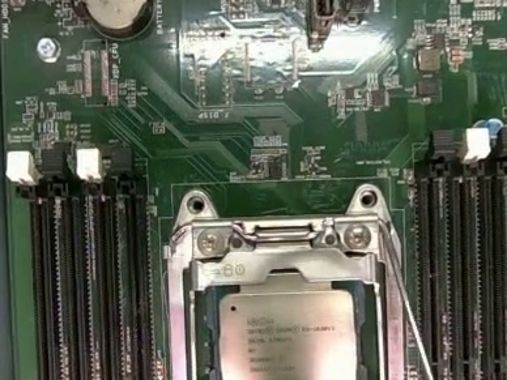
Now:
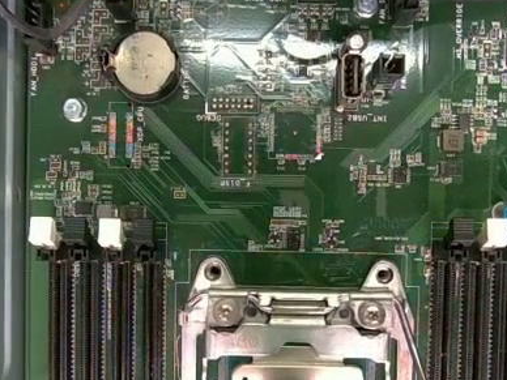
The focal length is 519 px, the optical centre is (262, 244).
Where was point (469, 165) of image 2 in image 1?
[447, 84]
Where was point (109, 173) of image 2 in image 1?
[86, 112]
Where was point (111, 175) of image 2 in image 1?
[89, 114]
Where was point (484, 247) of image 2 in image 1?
[465, 159]
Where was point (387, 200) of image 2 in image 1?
[367, 124]
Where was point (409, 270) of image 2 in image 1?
[393, 194]
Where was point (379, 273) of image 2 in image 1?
[363, 198]
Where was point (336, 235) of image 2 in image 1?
[317, 162]
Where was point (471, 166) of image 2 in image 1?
[448, 85]
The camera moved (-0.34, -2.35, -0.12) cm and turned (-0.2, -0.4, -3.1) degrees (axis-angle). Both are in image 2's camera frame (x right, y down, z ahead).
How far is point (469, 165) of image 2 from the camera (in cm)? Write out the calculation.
Match in image 1: (447, 84)
Lens distortion: small
With the camera's turn undone = (447, 84) rotated by (0.2, 0.4, 3.1) degrees = (460, 92)
Parallax in y = 92 − 165 = -73 px
Pixels from centre = 92 − 244 = -152 px
Depth = (focal length × move down − pixels from centre × move ahead) ÷ parallax = (519 × (-2.35) − (-152) × (-0.12)) ÷ (-73) = (-1219.65 − 18.24) ÷ (-73) = -1237.89 ÷ (-73) = 17.0 cm
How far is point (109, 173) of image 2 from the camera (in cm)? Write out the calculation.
Match in image 1: (86, 112)
Lens distortion: small
With the camera's turn undone = (86, 112) rotated by (0.2, 0.4, 3.1) degrees = (97, 101)
Parallax in y = 101 − 173 = -72 px
Pixels from centre = 101 − 244 = -143 px
Depth = (focal length × move down − pixels from centre × move ahead) ÷ parallax = (519 × (-2.35) − (-143) × (-0.12)) ÷ (-72) = (-1219.65 − 17.16) ÷ (-72) = -1236.81 ÷ (-72) = 17.2 cm
